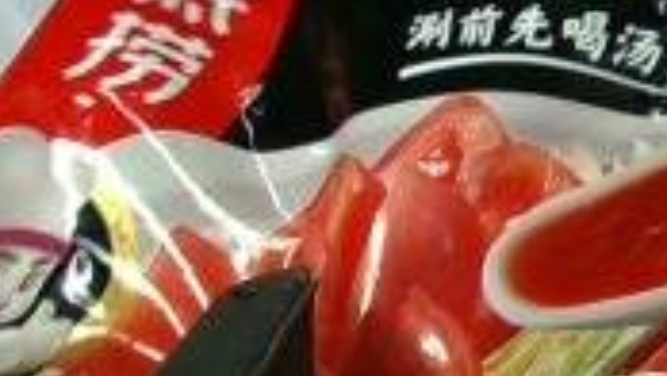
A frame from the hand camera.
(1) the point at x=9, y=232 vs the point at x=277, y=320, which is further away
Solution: point at x=9, y=232
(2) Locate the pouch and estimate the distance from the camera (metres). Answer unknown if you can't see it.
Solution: x=569, y=285, 0.083 m
